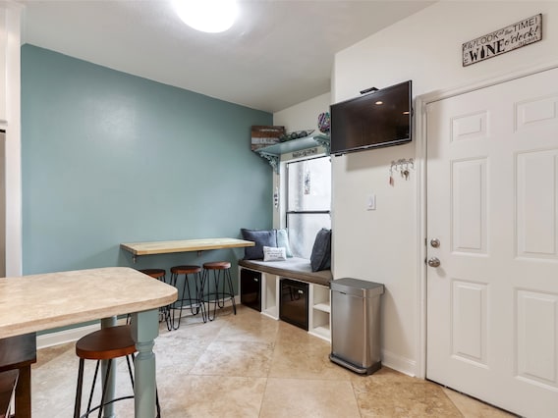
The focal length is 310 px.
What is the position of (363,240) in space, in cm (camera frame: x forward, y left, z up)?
(270, -74, -28)

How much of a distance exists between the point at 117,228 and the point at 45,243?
0.63 m

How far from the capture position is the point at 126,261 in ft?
11.2

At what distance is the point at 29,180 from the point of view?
9.39 feet

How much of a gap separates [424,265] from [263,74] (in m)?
2.50

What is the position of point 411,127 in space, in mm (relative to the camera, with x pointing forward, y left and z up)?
(2250, -956, 593)

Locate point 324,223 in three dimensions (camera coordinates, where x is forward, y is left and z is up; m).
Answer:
(4.04, -0.59, -0.18)

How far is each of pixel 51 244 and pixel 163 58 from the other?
2076mm

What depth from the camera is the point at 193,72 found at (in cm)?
336

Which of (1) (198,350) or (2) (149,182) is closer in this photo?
(1) (198,350)

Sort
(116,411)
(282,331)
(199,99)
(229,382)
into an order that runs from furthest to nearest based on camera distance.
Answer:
(199,99) > (282,331) > (229,382) > (116,411)

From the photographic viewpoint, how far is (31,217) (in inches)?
113

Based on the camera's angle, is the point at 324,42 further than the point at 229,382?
Yes

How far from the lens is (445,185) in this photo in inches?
86.4

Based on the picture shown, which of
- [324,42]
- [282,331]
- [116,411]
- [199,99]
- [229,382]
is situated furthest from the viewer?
[199,99]

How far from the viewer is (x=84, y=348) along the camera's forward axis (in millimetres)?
1427

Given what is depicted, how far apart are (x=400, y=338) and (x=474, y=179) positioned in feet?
4.28

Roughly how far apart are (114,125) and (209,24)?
1.75 meters

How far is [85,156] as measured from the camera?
318 centimetres

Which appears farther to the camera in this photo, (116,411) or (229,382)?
(229,382)

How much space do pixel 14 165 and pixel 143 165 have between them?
4.48 feet

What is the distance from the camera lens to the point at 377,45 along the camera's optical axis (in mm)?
2591

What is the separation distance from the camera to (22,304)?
1.10 meters
